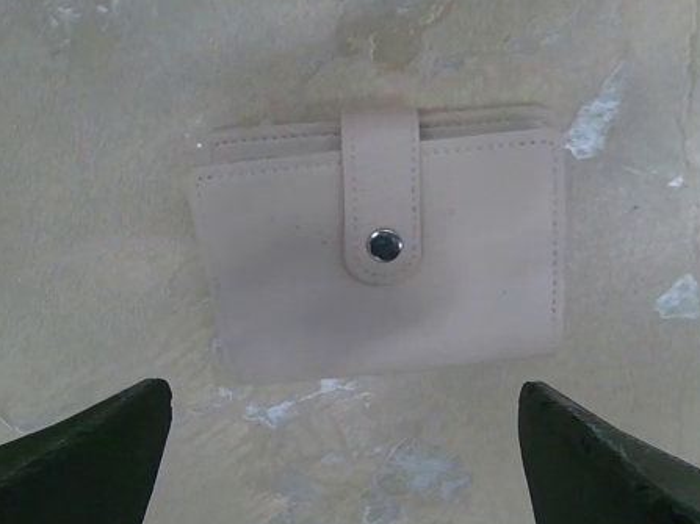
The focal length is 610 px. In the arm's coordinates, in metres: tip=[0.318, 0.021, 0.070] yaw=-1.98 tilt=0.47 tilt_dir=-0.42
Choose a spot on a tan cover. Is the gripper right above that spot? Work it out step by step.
Tan cover: at (288, 200)
Spot straight below the gripper: (350, 329)
Gap right in the picture ≈ -0.016 m
Gap up in the picture ≈ 0.040 m
Picture right, in the arm's axes = (cos(yaw), sin(yaw)) = (cos(-1.98), sin(-1.98)) = (-0.398, -0.917)
Picture up, in the arm's axes = (-sin(yaw), cos(yaw)) = (0.917, -0.398)
Move = gap right × picture right + gap up × picture up = -0.016 × (-0.398, -0.917) + 0.040 × (0.917, -0.398) = (0.043, -0.001) m
Target = tip + move = (0.318, 0.021) + (0.043, -0.001) = (0.361, 0.020) m
Distance to move = √(0.043² + (-0.001)²) = 0.043 m
Lined up (within 0.02 m)? 0.043 ≥ 0.02, so no
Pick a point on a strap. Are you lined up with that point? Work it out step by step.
Strap: at (379, 138)
Spot straight below the gripper: (350, 329)
Gap right in the picture ≈ 0.008 m
Gap up in the picture ≈ 0.057 m
Picture right, in the arm's axes = (cos(yaw), sin(yaw)) = (cos(-1.98), sin(-1.98)) = (-0.398, -0.917)
Picture up, in the arm's axes = (-sin(yaw), cos(yaw)) = (0.917, -0.398)
Move = gap right × picture right + gap up × picture up = 0.008 × (-0.398, -0.917) + 0.057 × (0.917, -0.398) = (0.049, -0.030) m
Target = tip + move = (0.318, 0.021) + (0.049, -0.030) = (0.367, -0.009) m
Distance to move = √(0.049² + (-0.030)²) = 0.057 m
Lined up (within 0.02 m)? 0.057 ≥ 0.02, so no
